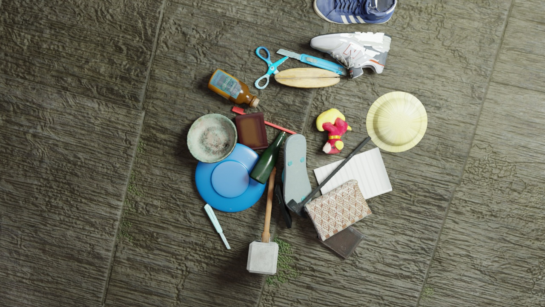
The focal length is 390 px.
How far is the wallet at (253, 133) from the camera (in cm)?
120.5
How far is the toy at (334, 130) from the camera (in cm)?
118.4
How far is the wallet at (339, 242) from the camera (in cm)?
123.5
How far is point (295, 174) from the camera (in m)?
1.149
